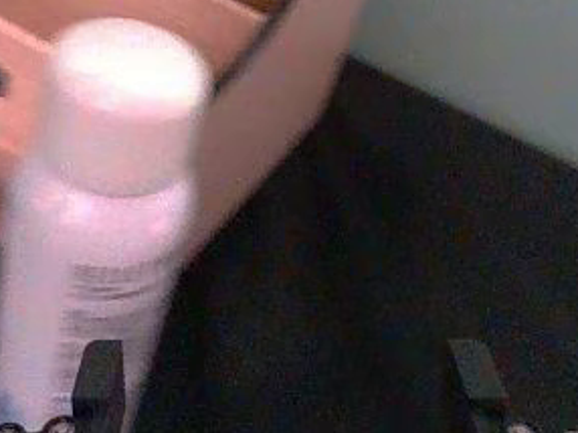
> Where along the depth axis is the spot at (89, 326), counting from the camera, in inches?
Around 7.7 in
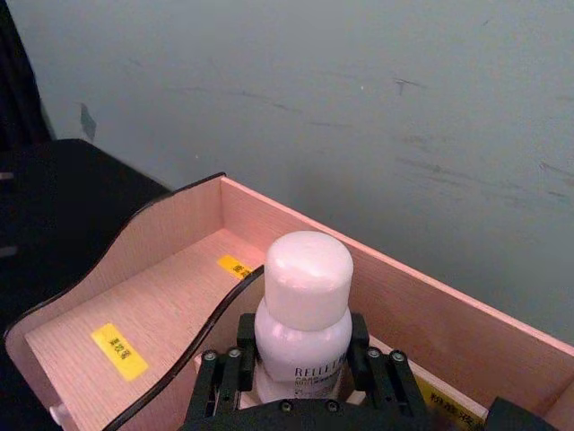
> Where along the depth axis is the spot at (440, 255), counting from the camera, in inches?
Around 12.0 in
